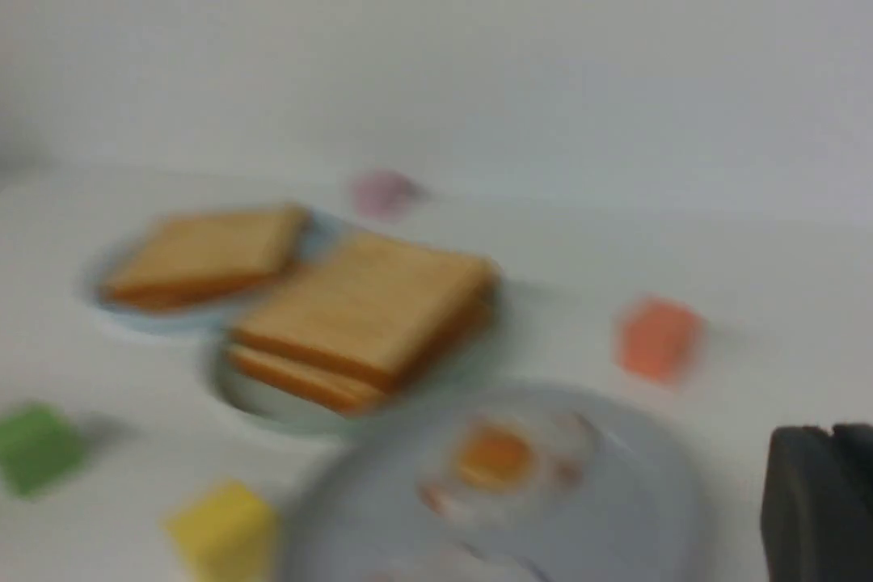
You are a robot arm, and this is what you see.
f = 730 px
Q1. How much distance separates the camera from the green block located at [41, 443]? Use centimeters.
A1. 38.2 cm.

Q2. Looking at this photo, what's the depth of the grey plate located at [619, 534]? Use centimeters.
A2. 33.0 cm.

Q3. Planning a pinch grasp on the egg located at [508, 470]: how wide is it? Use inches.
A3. 3.3 in.

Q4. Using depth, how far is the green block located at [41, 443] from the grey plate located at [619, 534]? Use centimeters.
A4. 30.0 cm.

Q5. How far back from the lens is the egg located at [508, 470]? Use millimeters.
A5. 353 mm.

